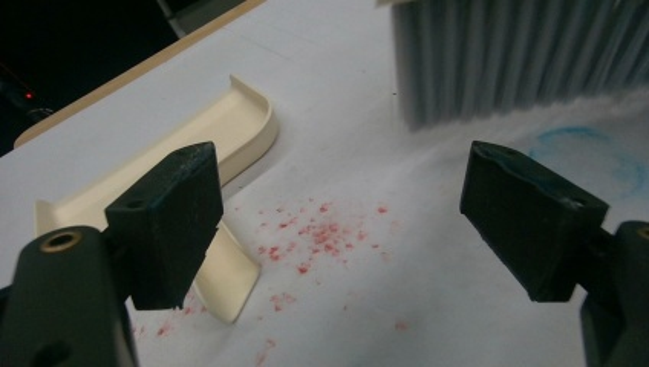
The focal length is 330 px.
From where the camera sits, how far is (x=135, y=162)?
25.8 centimetres

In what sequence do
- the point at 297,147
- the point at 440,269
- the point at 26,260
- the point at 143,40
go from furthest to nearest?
the point at 143,40 > the point at 297,147 > the point at 440,269 > the point at 26,260

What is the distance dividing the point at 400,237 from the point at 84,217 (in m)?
0.217

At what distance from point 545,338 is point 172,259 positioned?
0.424 feet

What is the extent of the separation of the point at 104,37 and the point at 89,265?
1722 millimetres

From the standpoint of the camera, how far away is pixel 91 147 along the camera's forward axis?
0.296 meters

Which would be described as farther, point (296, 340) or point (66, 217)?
point (66, 217)

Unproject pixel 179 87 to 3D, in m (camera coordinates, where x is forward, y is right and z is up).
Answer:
(0.324, -0.140, 0.093)

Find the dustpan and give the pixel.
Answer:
[231,146]

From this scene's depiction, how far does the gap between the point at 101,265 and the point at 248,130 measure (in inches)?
7.46

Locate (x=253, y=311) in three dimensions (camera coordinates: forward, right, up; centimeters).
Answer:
(15.6, -3.3, -6.0)

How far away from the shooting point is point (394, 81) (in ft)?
0.780

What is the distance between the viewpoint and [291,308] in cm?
15.2

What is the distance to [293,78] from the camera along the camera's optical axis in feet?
0.912

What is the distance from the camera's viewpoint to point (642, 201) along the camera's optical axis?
14.0cm

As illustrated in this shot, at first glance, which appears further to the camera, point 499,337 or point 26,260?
point 499,337

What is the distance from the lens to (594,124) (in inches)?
6.69

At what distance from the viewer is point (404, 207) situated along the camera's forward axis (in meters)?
0.170
